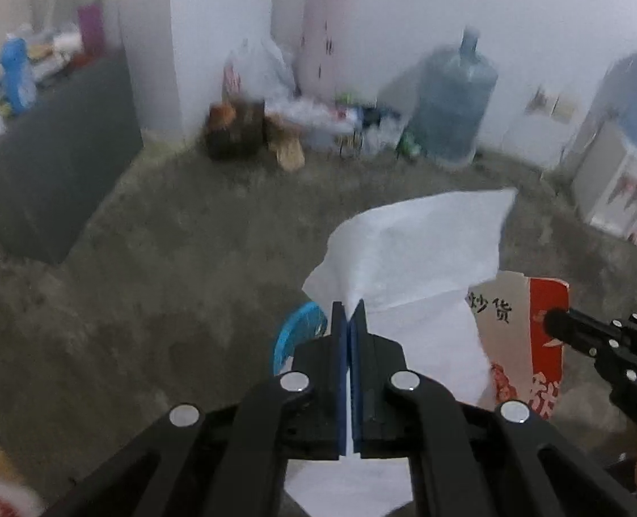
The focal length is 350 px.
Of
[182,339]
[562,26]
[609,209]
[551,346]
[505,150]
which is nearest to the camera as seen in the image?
[551,346]

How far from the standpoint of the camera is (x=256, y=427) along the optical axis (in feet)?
0.22

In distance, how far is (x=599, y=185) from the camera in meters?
0.93

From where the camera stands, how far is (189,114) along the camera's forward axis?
1.05 m

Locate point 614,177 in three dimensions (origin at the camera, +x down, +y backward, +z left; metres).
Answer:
(-0.256, -0.850, -1.005)

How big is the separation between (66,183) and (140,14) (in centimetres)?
55.4

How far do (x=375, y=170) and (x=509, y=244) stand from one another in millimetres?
476

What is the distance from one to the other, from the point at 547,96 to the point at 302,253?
3.421ft

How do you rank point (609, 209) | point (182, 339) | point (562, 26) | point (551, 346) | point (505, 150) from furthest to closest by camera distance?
1. point (505, 150)
2. point (609, 209)
3. point (562, 26)
4. point (182, 339)
5. point (551, 346)

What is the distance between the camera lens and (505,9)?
818 mm

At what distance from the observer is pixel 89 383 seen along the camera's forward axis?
1.892 ft

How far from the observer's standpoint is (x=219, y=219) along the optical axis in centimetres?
88.7

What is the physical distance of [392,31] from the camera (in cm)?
102.0

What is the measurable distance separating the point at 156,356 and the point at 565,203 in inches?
54.67

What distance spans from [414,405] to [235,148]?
1.04 m

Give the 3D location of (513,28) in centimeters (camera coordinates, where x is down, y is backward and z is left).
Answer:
(-76.6, -85.3, -64.9)

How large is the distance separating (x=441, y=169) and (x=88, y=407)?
1.21 m

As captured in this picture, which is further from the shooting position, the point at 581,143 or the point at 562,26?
the point at 581,143

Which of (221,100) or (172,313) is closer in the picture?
(172,313)

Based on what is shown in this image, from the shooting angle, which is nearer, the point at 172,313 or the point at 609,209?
the point at 172,313

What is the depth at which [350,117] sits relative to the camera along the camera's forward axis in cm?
107.9

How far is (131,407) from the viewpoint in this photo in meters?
0.57

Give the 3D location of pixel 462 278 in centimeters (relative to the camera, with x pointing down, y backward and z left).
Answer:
(1.0, -15.1, -6.5)
